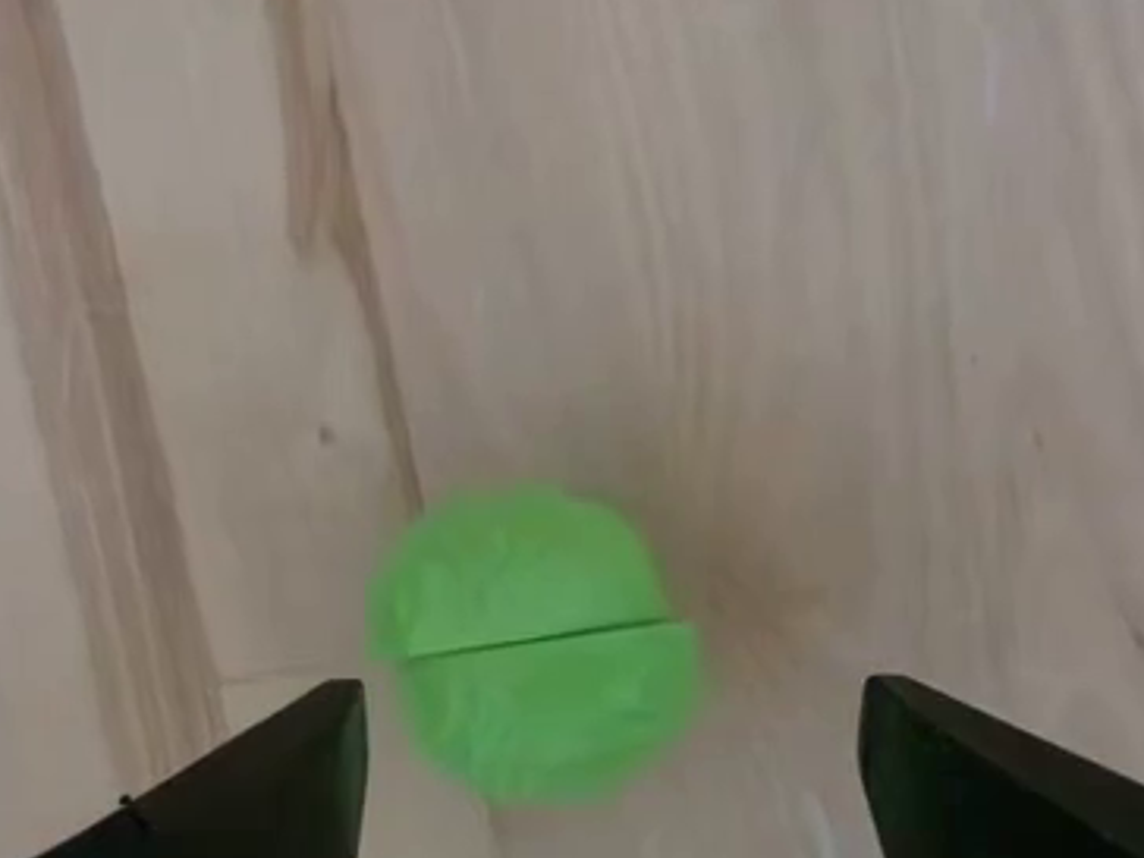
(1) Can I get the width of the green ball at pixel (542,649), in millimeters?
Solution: 42 millimeters
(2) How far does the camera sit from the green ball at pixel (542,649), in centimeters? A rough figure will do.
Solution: 15 centimeters
